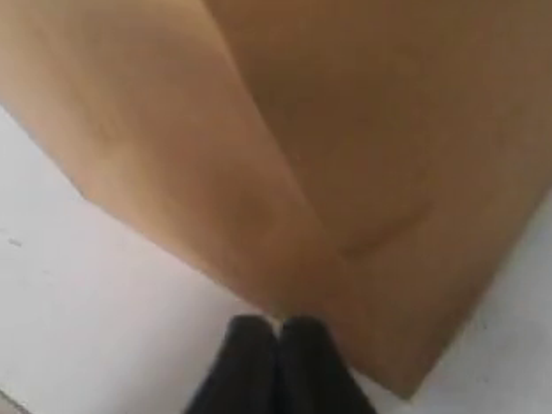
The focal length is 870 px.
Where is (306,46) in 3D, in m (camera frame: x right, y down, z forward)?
(0.005, -0.027, 0.144)

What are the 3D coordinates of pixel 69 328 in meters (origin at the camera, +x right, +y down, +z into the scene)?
(-0.067, 0.039, 0.288)

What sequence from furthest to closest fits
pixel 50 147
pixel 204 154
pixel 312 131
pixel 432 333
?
pixel 50 147 > pixel 432 333 > pixel 204 154 > pixel 312 131

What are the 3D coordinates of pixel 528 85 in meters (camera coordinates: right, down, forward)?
(0.063, -0.031, 0.219)

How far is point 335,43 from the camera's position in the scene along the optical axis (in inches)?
5.84

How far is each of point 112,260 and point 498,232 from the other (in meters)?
0.13

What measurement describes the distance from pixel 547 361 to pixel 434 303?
0.04 meters

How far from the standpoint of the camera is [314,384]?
97mm

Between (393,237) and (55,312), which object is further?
(55,312)

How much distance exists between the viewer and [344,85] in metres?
0.16

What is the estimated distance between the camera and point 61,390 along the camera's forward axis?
0.906ft

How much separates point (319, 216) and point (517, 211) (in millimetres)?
98

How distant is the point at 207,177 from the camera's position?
19.4cm

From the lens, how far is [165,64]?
15.3 centimetres

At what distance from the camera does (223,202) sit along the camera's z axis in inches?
7.99

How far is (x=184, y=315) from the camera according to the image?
27.7 cm

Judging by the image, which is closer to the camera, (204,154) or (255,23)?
(255,23)

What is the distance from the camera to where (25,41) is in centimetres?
19.4

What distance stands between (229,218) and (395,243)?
0.134 ft

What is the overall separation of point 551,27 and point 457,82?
0.04 meters

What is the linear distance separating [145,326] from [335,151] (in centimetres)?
13.5

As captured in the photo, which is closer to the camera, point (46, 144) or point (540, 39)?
point (540, 39)

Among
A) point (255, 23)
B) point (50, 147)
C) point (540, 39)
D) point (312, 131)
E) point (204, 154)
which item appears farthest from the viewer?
point (50, 147)
